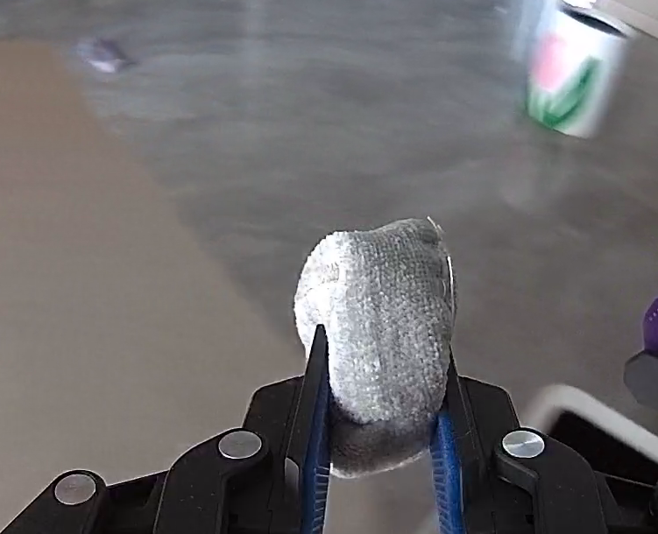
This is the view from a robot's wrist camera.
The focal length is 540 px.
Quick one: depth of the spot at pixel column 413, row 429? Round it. About 4 inches.
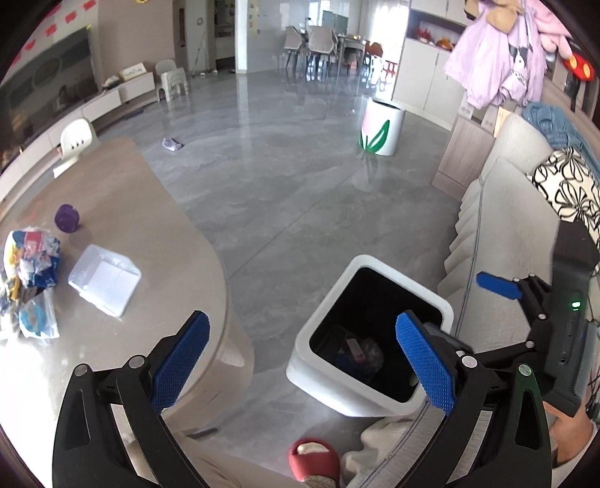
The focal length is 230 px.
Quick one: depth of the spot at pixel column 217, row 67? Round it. About 124 inches.
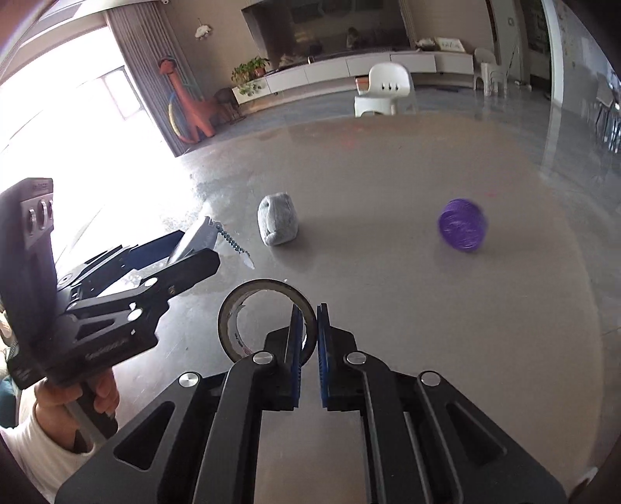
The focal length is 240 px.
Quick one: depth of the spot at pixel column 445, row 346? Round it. About 6 inches.
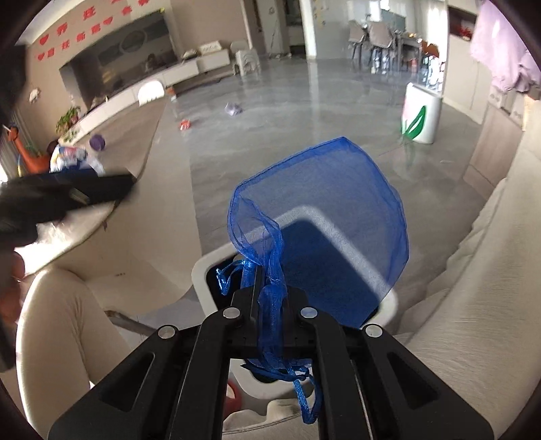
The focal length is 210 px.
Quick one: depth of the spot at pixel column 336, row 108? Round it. About 48 inches.
